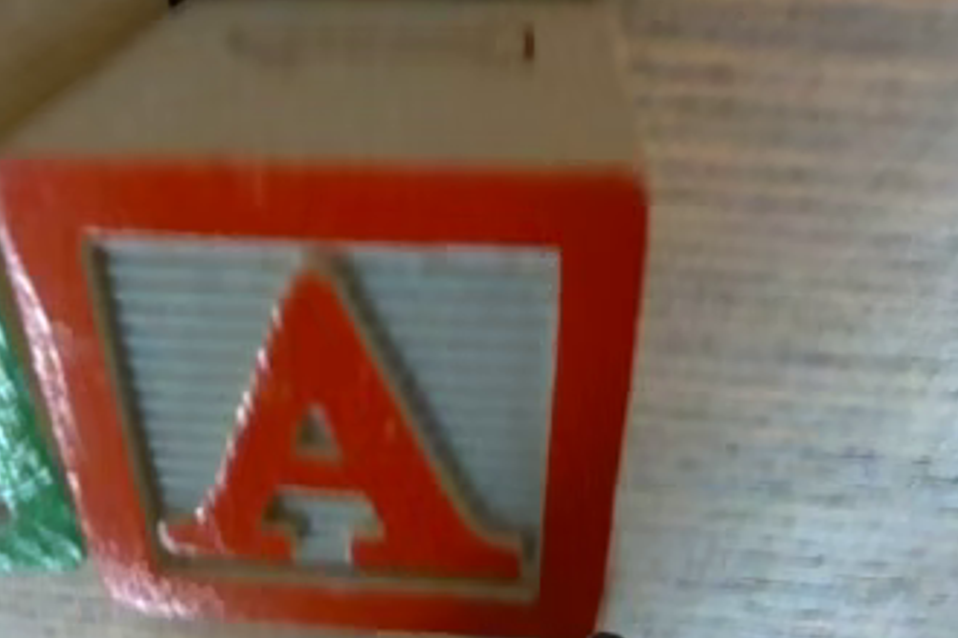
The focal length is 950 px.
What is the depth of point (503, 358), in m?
0.045
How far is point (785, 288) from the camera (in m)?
0.075
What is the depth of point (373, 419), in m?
0.048
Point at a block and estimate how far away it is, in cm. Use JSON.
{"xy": [320, 201], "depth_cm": 4.2}
